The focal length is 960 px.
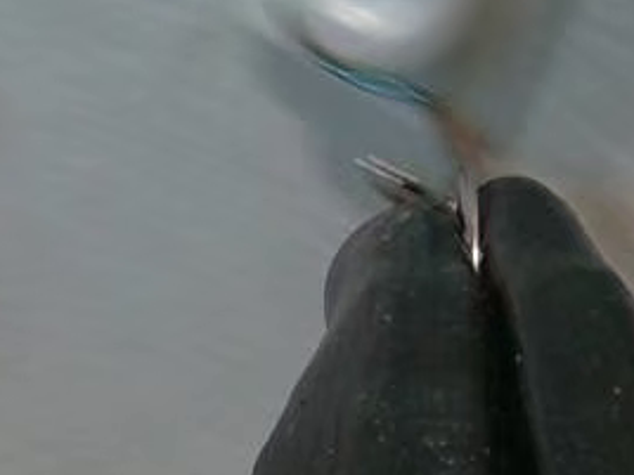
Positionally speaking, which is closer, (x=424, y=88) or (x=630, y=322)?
(x=630, y=322)

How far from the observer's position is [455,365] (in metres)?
0.068

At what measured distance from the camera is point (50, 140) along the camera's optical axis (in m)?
0.184

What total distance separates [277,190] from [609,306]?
8.2cm

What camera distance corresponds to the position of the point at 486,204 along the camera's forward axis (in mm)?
109

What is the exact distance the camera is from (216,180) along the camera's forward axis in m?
0.160

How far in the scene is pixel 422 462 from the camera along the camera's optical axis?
6.1 centimetres

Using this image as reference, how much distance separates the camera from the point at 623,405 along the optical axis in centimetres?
6.3

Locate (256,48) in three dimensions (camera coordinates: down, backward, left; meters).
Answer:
(-0.028, -0.142, 0.009)

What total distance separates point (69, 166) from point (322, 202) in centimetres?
6.2

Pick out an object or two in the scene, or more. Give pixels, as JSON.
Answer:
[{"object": "key ring", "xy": [474, 230]}]

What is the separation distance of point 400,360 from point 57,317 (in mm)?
149

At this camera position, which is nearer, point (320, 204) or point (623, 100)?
point (623, 100)

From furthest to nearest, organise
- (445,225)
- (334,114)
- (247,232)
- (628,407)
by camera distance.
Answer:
(247,232) > (334,114) > (445,225) > (628,407)

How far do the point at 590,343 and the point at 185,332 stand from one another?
0.391 ft

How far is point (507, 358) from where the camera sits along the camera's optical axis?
0.235 feet

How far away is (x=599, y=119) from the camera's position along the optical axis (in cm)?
11.1

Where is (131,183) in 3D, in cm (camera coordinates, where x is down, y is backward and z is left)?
(-1.0, -17.4, 3.3)
